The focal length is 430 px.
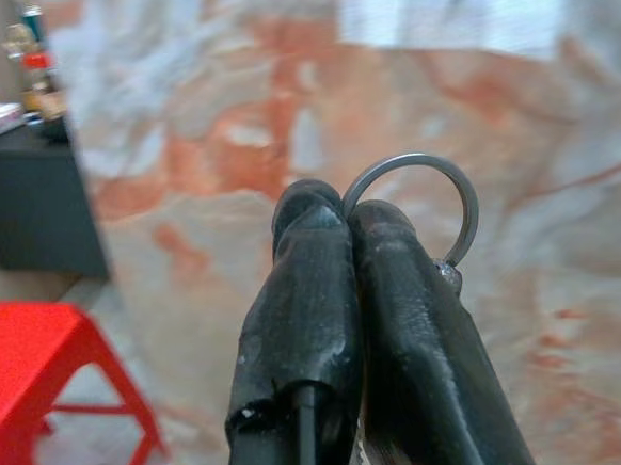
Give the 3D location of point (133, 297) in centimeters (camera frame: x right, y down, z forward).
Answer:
(-11.9, 4.4, 29.4)

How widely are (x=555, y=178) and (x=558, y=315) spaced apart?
9.7 cm

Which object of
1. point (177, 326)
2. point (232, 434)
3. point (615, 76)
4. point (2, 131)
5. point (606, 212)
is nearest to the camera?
point (232, 434)

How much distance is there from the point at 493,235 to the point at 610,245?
70 millimetres

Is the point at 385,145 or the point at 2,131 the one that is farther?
the point at 2,131

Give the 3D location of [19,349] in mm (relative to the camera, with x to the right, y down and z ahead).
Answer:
(-411, 165, 619)

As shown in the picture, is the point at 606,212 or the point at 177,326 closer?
the point at 606,212

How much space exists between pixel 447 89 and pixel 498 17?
0.038 m

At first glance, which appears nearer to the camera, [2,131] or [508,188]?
[508,188]

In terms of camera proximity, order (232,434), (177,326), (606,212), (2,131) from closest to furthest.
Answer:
(232,434)
(606,212)
(177,326)
(2,131)

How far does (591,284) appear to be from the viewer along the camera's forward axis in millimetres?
263

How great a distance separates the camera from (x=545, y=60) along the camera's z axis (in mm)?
207

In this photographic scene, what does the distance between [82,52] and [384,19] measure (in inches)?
5.99

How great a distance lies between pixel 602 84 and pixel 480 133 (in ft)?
0.199

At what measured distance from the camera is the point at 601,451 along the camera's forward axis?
1.092 feet

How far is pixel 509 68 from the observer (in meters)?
0.210

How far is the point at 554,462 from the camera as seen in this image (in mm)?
342

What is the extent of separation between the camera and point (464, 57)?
0.209m

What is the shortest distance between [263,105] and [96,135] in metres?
0.096

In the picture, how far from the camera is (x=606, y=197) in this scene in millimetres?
237

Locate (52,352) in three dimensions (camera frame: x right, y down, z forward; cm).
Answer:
(-37.1, 17.3, 62.9)

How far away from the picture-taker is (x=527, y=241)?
0.252m

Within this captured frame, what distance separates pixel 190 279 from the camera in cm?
28.3
